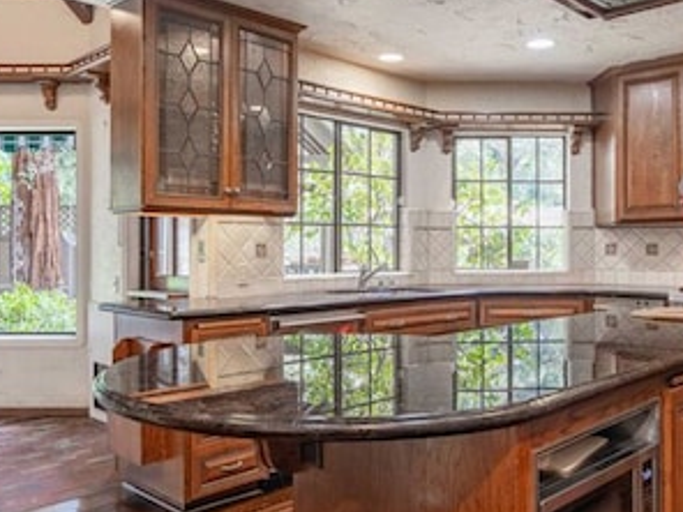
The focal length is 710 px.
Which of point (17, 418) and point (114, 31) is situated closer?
point (114, 31)

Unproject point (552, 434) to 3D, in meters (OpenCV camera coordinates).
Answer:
(0.42, 0.36, 1.41)

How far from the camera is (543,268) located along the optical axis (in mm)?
5340

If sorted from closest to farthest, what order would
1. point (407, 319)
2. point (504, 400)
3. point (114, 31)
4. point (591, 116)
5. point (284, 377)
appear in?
1. point (504, 400)
2. point (284, 377)
3. point (114, 31)
4. point (407, 319)
5. point (591, 116)

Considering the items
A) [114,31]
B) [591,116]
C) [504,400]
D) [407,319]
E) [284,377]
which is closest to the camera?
[504,400]

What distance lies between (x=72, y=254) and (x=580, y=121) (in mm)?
3835

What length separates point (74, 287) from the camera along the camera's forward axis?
17.4 ft

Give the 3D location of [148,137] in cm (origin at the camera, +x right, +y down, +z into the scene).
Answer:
(-90, -56, 336)

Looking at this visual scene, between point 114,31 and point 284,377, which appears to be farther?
point 114,31

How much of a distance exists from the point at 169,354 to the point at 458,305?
9.66 feet

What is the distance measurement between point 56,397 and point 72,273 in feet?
2.94

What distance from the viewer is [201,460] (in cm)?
321

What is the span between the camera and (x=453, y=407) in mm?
1262

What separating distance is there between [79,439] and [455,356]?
3.43 metres

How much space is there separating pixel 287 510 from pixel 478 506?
2077 mm

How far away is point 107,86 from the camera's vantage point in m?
4.97

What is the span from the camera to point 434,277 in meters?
5.35

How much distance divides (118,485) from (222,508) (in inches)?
26.1

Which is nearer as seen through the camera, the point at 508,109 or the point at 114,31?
the point at 114,31

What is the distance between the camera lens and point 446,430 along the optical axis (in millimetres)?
1190

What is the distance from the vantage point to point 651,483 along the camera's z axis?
1721 millimetres

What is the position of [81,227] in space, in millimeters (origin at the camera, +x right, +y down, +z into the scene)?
(-1881, -213, 5259)

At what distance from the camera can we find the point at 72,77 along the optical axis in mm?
5066
